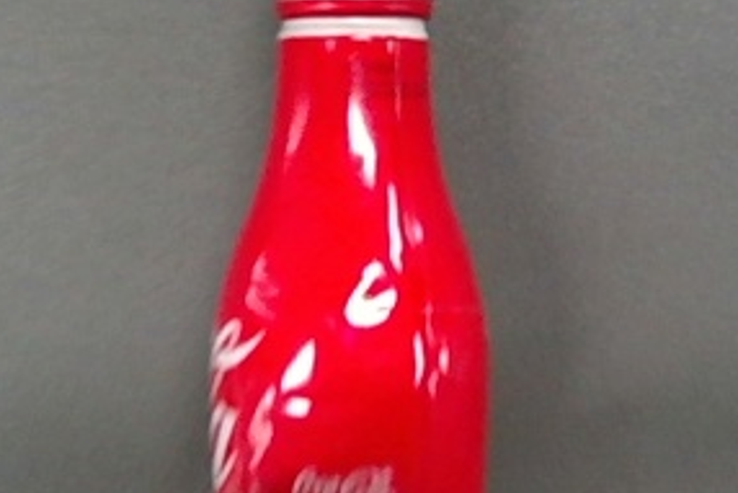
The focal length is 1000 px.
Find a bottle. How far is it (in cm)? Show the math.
Location: (352, 458)
Edge pixels: (210, 387), (486, 387)
Size in the image = 486 − 210 = 276 px
Actual size ≈ 4.7 cm
Distance = focal length × actual size ÷ size in the image = 1000 × 4.7 ÷ 276 = 17.0 cm
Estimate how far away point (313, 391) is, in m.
0.158
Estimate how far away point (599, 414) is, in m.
0.214
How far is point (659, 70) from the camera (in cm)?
20.7
